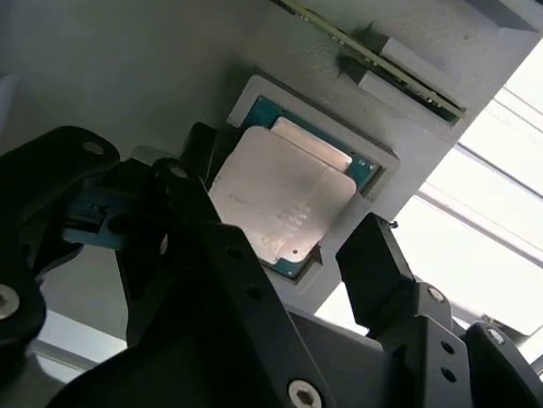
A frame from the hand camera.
Find the distance between point 467,370 and the camera. (in millimeters) Use a full sentence. Seen from the camera, point 467,370 lies at a depth of 89 mm.
Say the depth of point 267,173. (in millimeters) Use a full sentence. Looking through the camera, point 267,173 is about 142 mm away.
How much distance separates the camera from point 346,265? (in millimeters) Use a full sentence. In this image, the depth of point 346,265 is roughly 147 mm.
